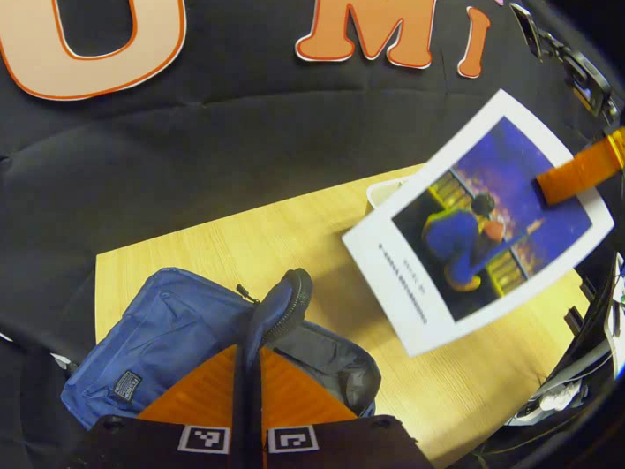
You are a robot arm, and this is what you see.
- Along the viewing direction, how far away is the schoolbag located at (169, 343)? In mm, please. Roughly is fine.
- 373 mm.
- Quick one: depth of the spot at (56, 102)? In mm, please. Roughly is fine.
- 231 mm.
- What is the depth separation between the spot at (213, 192) and the spot at (383, 153), the farther of the two? In mm, please. Roughly is fine.
- 170 mm.
- What's the camera's distance to the spot at (167, 240)? In mm, please. Roughly is fine.
- 556 mm.
- Depth difference? the spot at (298, 196) vs. the spot at (90, 263). In mm, please. Roughly is fine.
- 217 mm.
- Straight-line distance, the spot at (423, 385) to the spot at (383, 153)? In mm, please. Roughly is fine.
- 605 mm.
- What's the distance between the schoolbag located at (169, 343) and the spot at (90, 263)? In mm, please. Roughly is fine.
- 307 mm.
- How much distance separates the camera from the spot at (423, 385)? In mm, please. Roughly is fine.
- 405 mm.
